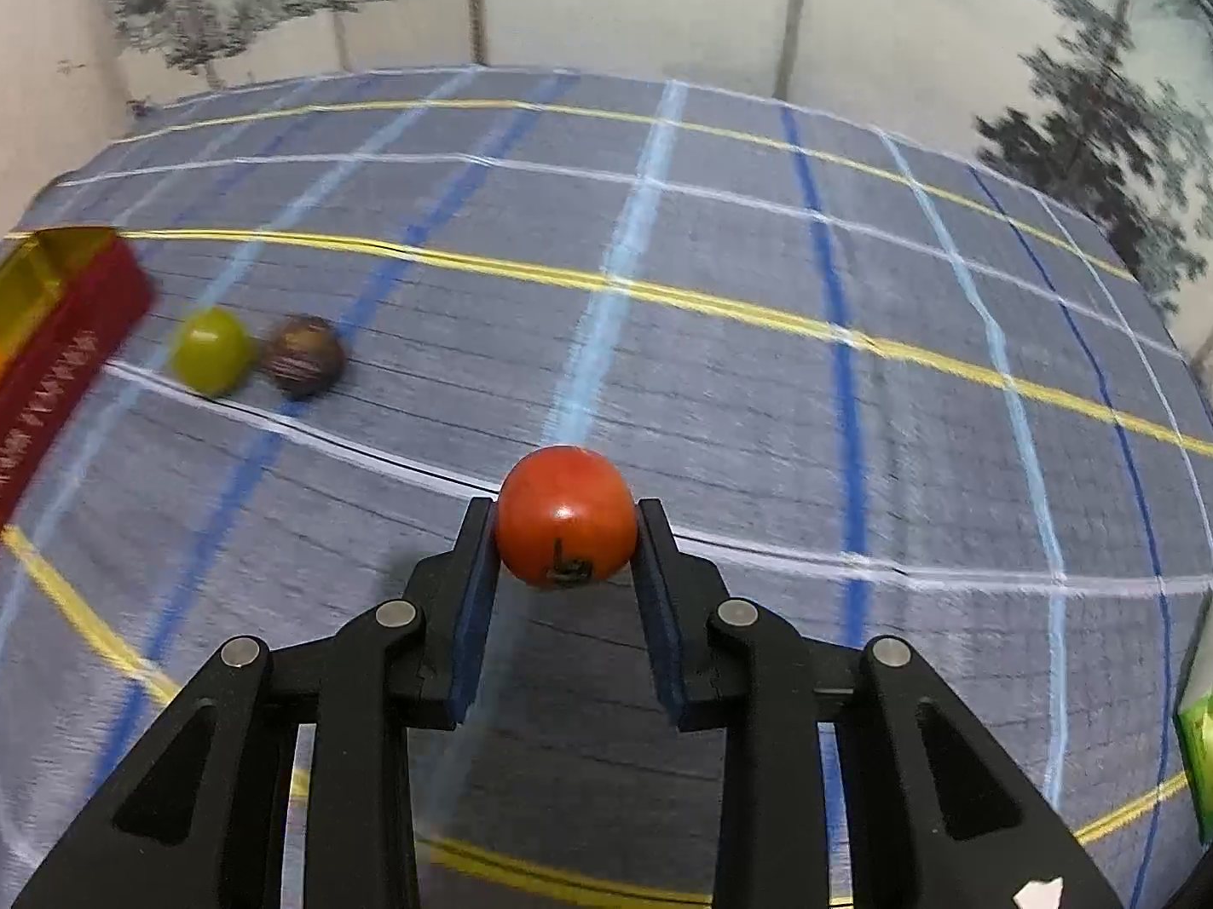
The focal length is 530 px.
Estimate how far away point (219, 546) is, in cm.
14.4
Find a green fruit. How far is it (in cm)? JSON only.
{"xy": [210, 352], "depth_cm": 17.1}
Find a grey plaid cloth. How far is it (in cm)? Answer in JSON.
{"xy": [738, 356], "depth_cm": 20.1}
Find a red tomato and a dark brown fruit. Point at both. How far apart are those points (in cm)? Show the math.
Red tomato: at (565, 515), depth ≈ 10.0 cm
Dark brown fruit: at (305, 356), depth ≈ 17.7 cm
Gap across the image ≈ 10.1 cm
Depth gap = 17.7 - 10.0 = 7.7 cm
Straight-line distance = √(gap across the image² + depth gap²) = √(10.1² + 7.7²) = 12.7 cm
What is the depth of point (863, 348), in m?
0.204
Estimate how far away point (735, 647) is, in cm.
7.0
